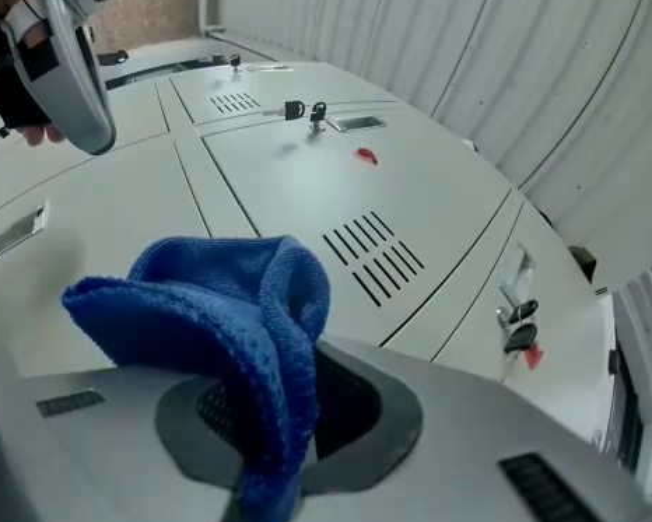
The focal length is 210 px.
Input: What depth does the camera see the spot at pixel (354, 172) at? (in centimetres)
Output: About 20.9 centimetres.
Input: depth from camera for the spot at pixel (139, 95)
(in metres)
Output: Estimated at 0.207 metres.
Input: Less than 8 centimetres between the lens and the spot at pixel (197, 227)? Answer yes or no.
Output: No.
